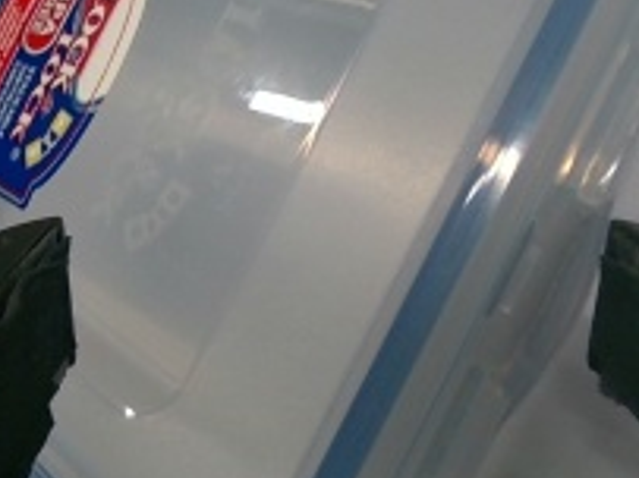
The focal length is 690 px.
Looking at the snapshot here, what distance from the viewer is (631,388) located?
8.9cm

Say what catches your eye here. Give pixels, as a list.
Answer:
- lid [269, 158]

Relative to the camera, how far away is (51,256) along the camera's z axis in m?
0.084

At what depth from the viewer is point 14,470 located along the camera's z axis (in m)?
0.073

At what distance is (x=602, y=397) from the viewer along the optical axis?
0.132 meters

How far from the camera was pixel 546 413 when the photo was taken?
0.444 feet

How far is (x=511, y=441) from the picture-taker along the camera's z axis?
0.449ft

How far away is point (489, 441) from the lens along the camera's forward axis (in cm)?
13.4
